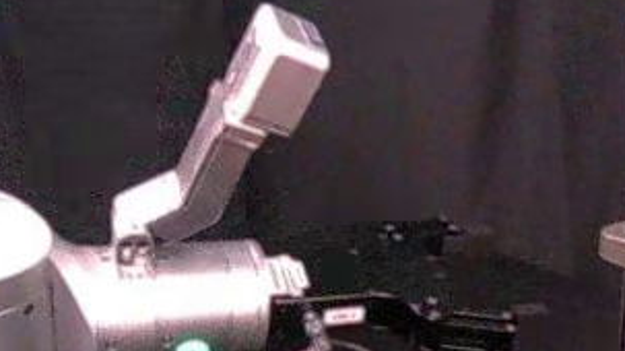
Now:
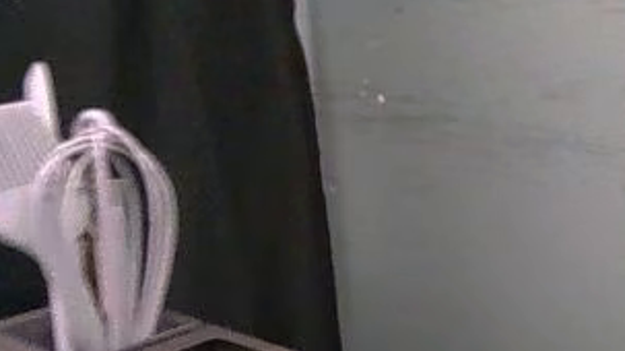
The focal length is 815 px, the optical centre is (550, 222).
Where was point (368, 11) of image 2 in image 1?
out of view
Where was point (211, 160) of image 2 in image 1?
[556, 115]
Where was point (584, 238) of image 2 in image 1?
out of view
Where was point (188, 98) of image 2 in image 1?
[545, 57]
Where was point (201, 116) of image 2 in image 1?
[553, 75]
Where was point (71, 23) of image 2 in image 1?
out of view
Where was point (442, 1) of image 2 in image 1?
out of view
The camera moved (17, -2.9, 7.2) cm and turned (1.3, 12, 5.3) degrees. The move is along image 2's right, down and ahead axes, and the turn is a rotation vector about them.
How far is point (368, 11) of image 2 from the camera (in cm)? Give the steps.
In image 1: out of view, so can't triangulate
Depth ≈ 89.6 cm
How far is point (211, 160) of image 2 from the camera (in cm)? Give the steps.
In image 1: (556, 115)
Lens distortion: small
With the camera's turn undone = (556, 115) rotated by (-1.3, -12, -5.3) degrees = (374, 140)
Parallax in x = 374 - 211 = 163 px
Pixels from centre = 374 - 550 = -176 px
Depth = (focal length × move right - pixels from centre × move ahead) / parallax = (815 × 17 - (-176) × 7.2) / 163 = (13855 - (-1267.2)) / 163 = 15122.2 / 163 = 92.8 cm
